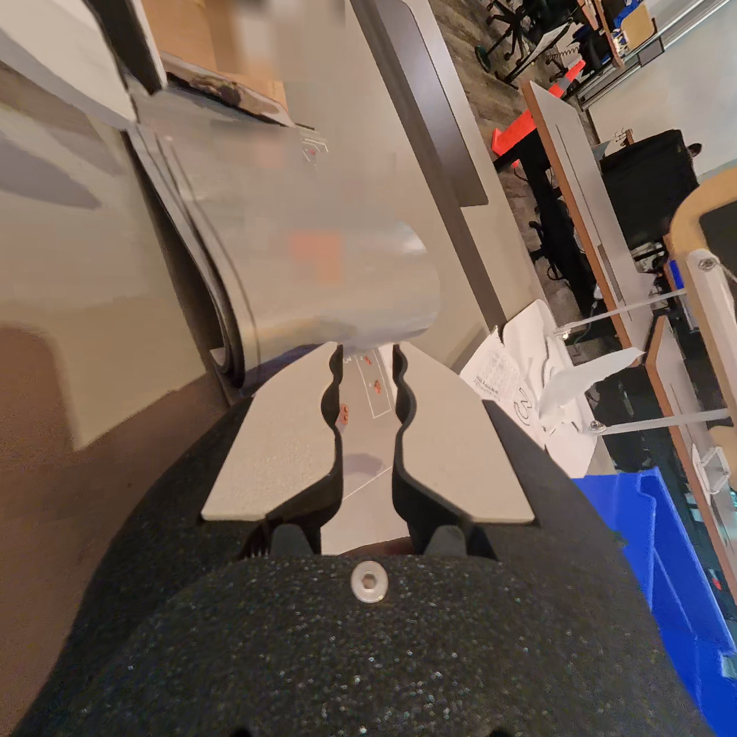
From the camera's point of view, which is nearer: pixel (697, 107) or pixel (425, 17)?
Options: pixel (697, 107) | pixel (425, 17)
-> pixel (425, 17)
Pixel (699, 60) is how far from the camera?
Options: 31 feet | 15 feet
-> 15 feet
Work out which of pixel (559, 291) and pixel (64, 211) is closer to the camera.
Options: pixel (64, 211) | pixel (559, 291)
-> pixel (64, 211)
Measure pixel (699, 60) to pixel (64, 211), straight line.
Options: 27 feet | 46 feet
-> 27 feet
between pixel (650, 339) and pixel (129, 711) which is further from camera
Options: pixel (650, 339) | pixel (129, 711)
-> pixel (650, 339)
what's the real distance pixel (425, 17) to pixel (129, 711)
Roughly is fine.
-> 2 feet
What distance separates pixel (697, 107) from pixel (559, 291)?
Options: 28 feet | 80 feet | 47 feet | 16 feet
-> 16 feet
